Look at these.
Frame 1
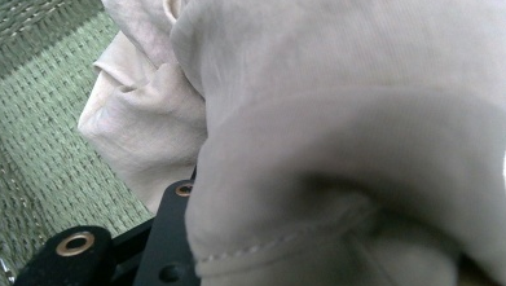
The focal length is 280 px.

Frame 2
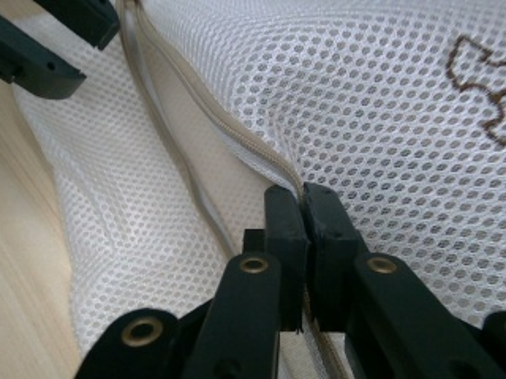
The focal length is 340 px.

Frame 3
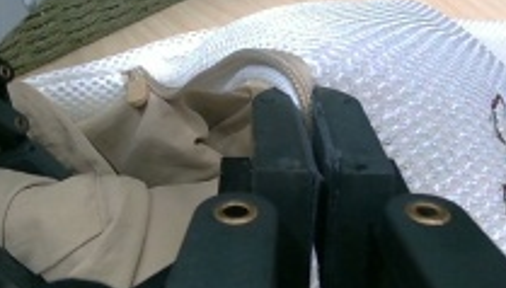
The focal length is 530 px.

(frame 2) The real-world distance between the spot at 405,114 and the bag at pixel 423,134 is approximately 1 cm.
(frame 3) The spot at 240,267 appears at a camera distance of 6 cm.
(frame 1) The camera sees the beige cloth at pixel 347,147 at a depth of 5 cm.
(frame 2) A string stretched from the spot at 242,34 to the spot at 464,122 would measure 10 cm.
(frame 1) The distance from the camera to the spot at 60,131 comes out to 32 cm.
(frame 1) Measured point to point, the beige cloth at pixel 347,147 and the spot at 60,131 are 36 cm apart.
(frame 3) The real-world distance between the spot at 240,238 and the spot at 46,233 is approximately 13 cm.
